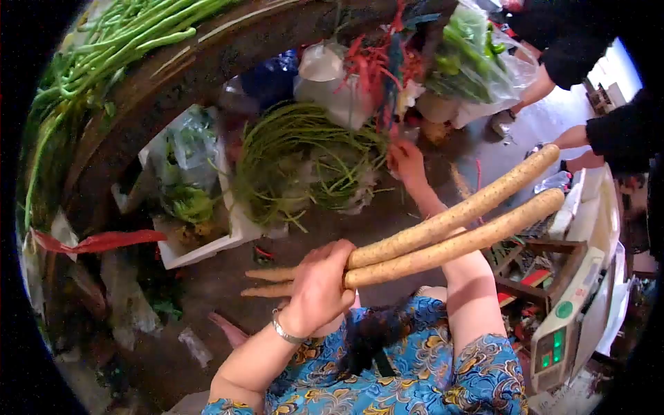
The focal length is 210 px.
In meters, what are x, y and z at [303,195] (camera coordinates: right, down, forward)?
(-0.119, -0.041, 0.689)

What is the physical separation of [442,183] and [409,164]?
1.517 feet

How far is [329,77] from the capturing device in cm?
24.5

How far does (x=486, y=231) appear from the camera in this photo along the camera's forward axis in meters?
0.186

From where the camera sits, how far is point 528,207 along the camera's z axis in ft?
0.533

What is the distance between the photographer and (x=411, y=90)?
1.188 feet

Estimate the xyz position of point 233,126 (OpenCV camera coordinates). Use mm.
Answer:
(-320, -244, 544)

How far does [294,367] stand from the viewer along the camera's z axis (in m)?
0.266

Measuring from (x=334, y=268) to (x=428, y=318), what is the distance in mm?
228

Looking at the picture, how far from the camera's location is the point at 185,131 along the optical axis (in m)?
0.483

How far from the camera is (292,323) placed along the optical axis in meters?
0.241

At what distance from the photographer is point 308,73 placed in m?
0.236

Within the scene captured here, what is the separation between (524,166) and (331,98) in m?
0.491

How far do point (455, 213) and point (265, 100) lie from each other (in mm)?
559

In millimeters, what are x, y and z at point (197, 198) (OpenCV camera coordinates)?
(-447, -29, 556)

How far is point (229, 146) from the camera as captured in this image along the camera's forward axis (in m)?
0.554
